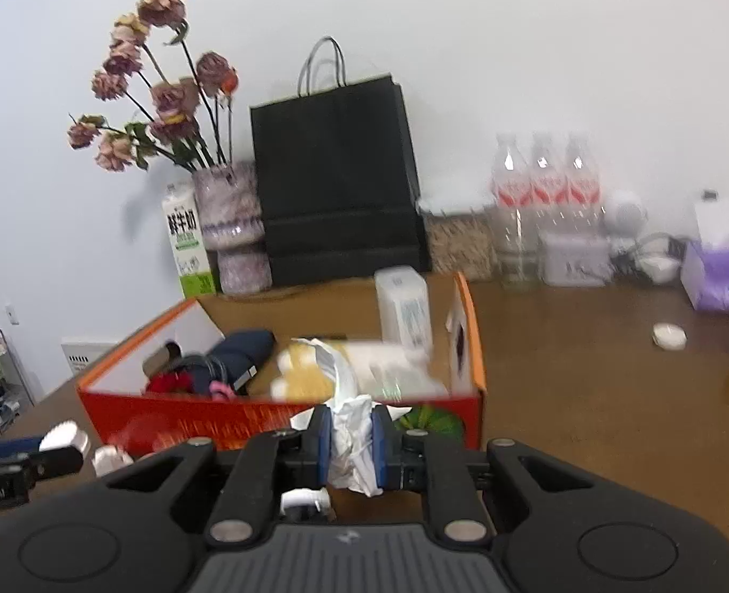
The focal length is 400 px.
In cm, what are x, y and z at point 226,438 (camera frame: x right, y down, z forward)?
(-9.8, 10.0, 25.9)

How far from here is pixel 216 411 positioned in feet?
0.818

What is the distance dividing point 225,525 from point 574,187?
677 millimetres

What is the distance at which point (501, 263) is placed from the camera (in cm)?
57.4

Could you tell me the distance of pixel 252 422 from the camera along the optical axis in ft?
0.812

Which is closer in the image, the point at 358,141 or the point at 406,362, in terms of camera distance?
the point at 406,362

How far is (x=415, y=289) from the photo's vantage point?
0.370m

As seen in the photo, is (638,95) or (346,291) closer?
(346,291)

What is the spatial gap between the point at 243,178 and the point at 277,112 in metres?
0.131

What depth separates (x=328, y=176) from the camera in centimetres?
61.2

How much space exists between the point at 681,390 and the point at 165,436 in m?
0.450

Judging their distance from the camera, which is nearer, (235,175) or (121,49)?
(121,49)

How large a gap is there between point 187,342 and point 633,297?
0.595 meters

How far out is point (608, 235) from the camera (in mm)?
577

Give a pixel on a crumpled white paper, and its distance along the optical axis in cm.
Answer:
(352, 442), 11.9 cm

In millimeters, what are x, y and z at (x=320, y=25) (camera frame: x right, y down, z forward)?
(-76, -507, 618)

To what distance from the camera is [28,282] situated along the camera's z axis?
1085 millimetres

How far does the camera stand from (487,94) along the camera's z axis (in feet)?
1.976
